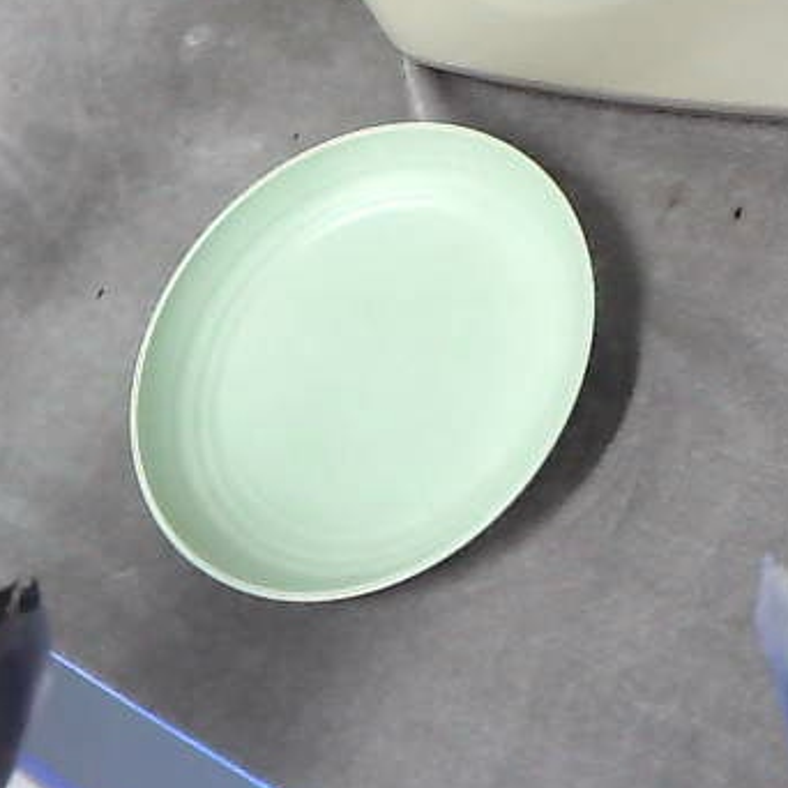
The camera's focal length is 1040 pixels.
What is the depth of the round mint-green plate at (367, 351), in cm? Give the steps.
Physical span: about 19.8 cm
Opposite edges: (175, 548), (548, 175)
Apparent span = sqrt((548 - 175)^2 + (548 - 175)^2) = 528 px
Depth = focal length * physical span / apparent span = 1040 * 19.8 / 528 = 39.0 cm
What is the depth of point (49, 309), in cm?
51.4
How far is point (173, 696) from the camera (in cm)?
39.8
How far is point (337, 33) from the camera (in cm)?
50.3
